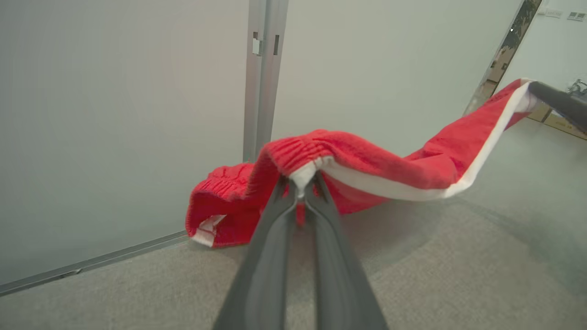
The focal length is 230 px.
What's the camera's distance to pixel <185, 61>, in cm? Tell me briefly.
In this image, the depth of pixel <185, 61> is roughly 35.5 centimetres.
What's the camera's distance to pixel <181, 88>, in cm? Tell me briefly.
In this image, the depth of pixel <181, 88> is roughly 37.3 centimetres.
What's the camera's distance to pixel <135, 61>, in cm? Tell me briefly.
In this image, the depth of pixel <135, 61> is roughly 31.9 centimetres.
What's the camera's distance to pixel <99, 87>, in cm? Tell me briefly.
In this image, the depth of pixel <99, 87> is roughly 30.7 centimetres.
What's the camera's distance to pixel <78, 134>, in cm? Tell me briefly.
In this image, the depth of pixel <78, 134> is roughly 31.9 centimetres.
